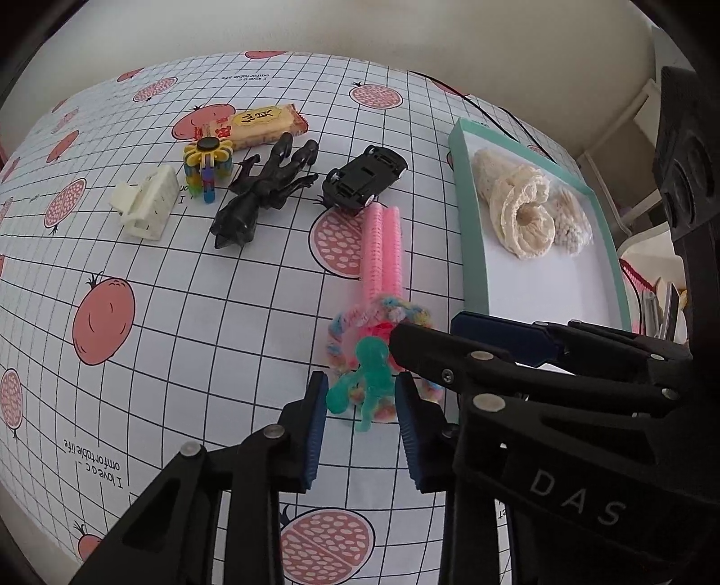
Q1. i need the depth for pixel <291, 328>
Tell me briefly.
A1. From the viewpoint of this photo, pixel <291, 328> is 16.3 cm away.

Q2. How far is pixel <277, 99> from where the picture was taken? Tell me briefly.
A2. Looking through the camera, pixel <277, 99> is about 22.9 cm away.

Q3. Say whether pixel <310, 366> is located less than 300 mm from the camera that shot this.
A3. yes

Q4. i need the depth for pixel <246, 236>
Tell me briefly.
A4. In camera coordinates, pixel <246, 236> has a depth of 15.8 cm.

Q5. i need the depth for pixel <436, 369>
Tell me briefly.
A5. From the lens, pixel <436, 369> is about 9.1 cm away.

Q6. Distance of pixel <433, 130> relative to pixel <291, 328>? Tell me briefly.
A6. The estimated distance from pixel <433, 130> to pixel <291, 328> is 26.3 cm.

